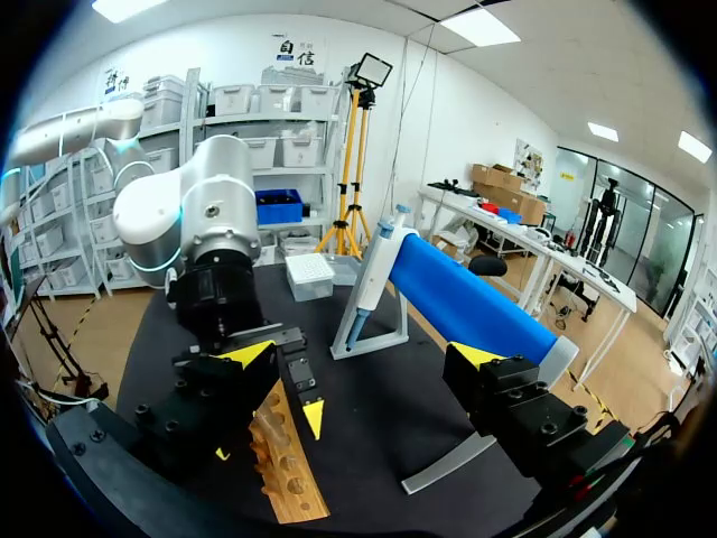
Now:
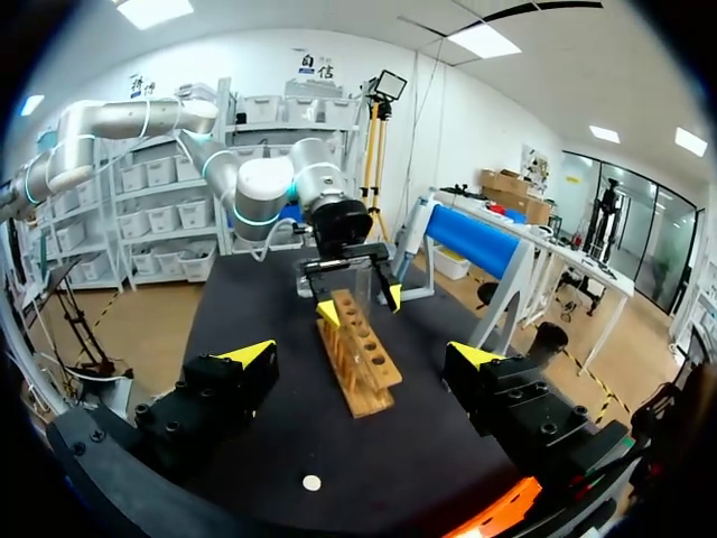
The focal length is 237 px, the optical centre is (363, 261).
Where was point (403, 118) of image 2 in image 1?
[390, 108]
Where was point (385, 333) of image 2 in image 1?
[334, 408]
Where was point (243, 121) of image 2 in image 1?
[213, 114]
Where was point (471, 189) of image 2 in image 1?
[461, 185]
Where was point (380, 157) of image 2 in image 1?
[362, 150]
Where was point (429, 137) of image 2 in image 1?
[417, 128]
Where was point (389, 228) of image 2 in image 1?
[372, 225]
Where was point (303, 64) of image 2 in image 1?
[281, 50]
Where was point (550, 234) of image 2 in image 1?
[548, 238]
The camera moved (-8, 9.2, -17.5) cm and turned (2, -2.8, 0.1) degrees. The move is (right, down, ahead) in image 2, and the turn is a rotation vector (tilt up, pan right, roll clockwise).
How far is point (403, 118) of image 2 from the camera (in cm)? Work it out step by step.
Match in image 1: (390, 108)
Lens distortion: too large to triangulate
Estimated depth ≈ 237.1 cm
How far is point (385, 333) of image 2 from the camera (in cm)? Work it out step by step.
Match in image 1: (334, 408)
Lens distortion: too large to triangulate
Estimated depth ≈ 49.6 cm
